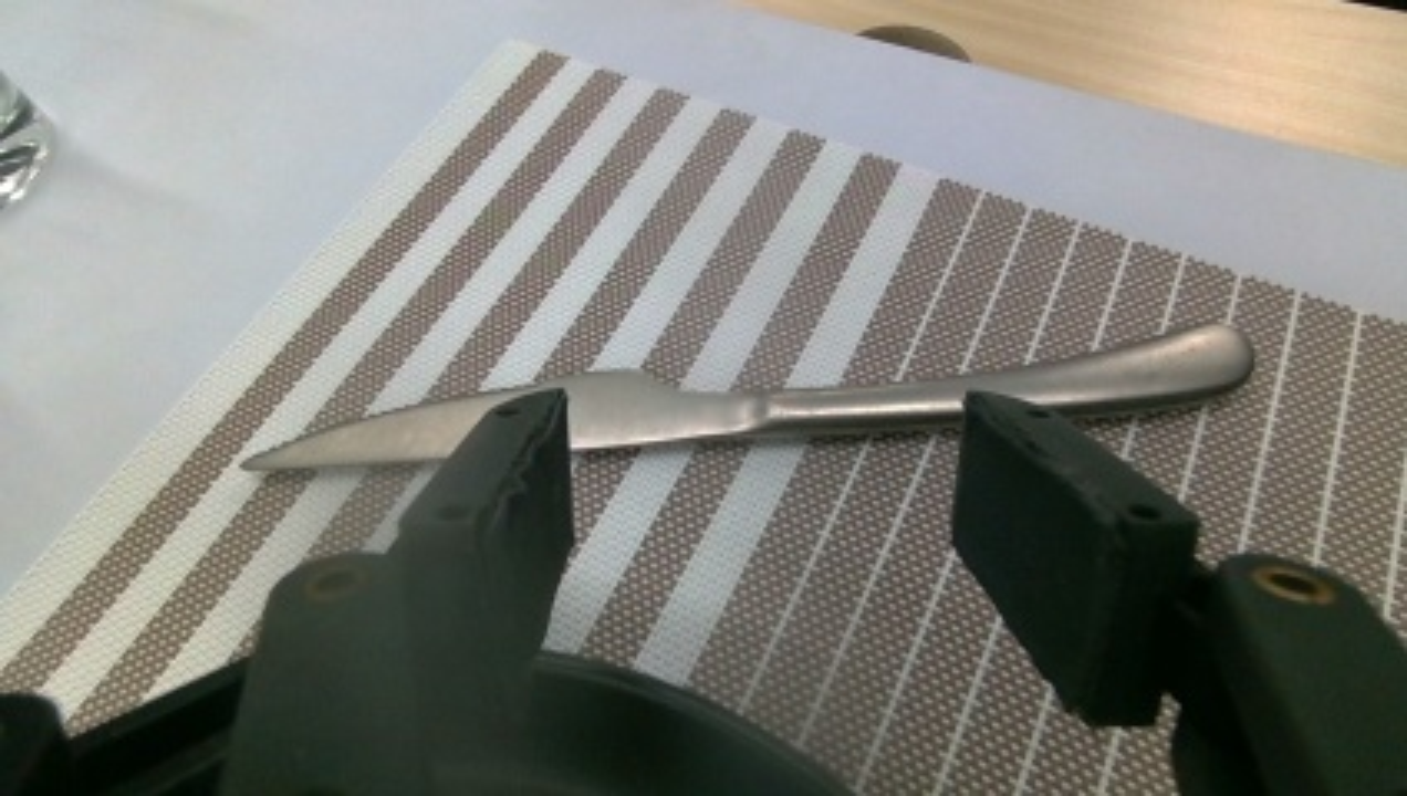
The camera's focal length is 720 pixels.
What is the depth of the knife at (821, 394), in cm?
16.7
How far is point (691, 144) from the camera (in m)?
0.210
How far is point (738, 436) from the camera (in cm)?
16.5
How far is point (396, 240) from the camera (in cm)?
20.5
